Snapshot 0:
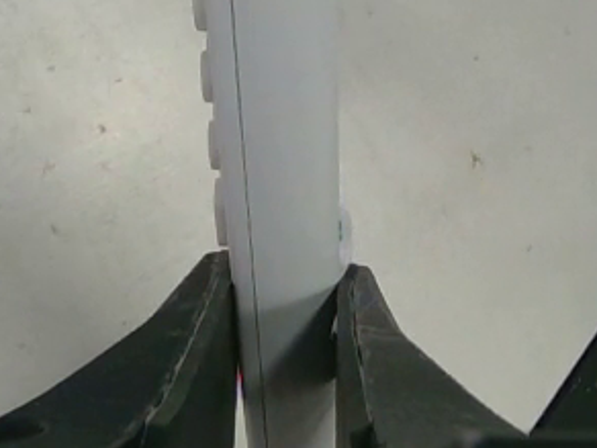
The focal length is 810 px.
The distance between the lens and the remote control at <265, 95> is 10.8 cm.
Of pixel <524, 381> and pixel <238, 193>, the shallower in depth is pixel <238, 193>.
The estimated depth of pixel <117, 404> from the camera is 8.3 cm.
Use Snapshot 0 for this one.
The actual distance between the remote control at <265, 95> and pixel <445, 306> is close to 24.3 cm.
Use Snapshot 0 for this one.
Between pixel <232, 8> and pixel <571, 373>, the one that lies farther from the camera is pixel <571, 373>.
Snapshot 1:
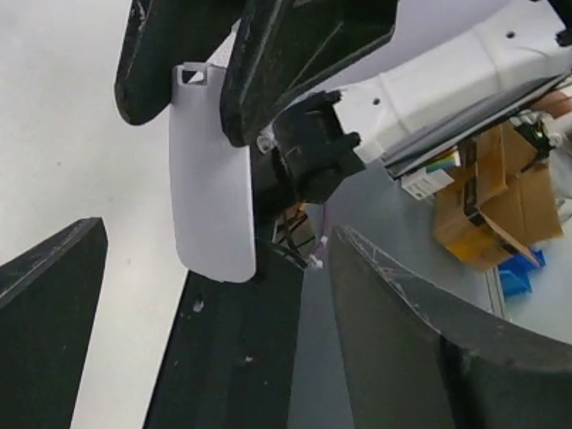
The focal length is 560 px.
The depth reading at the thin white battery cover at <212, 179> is 14.6 cm.
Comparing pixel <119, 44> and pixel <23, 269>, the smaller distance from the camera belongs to pixel <23, 269>.
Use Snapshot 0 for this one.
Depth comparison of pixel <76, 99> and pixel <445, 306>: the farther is pixel <445, 306>.
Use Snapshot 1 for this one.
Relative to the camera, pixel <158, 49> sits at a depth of 13.9 cm.
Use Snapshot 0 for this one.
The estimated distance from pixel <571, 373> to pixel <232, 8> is 32.3 cm.
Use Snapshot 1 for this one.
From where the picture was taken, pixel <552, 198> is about 91.0 cm away.
